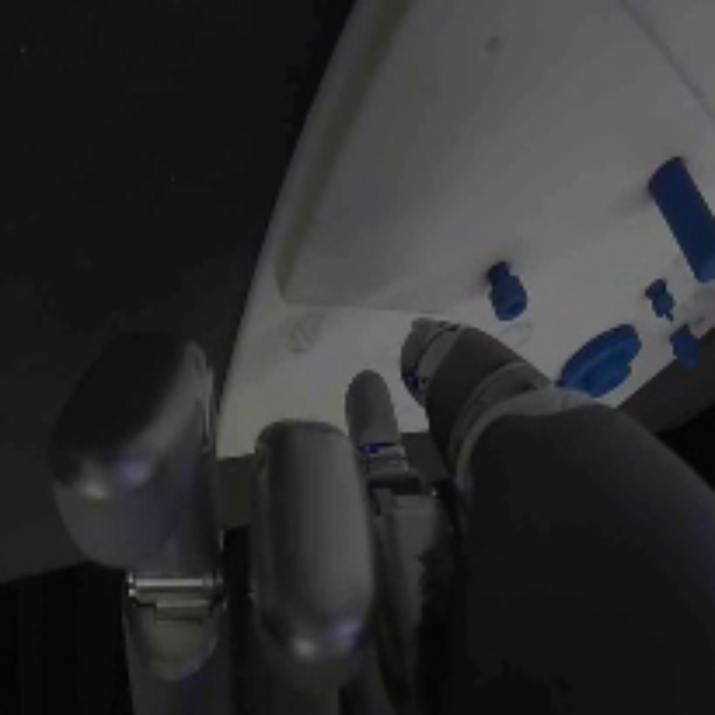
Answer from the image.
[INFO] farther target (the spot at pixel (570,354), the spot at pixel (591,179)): the spot at pixel (570,354)
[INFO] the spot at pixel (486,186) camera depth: 133 millimeters
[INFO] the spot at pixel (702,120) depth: 130 millimeters
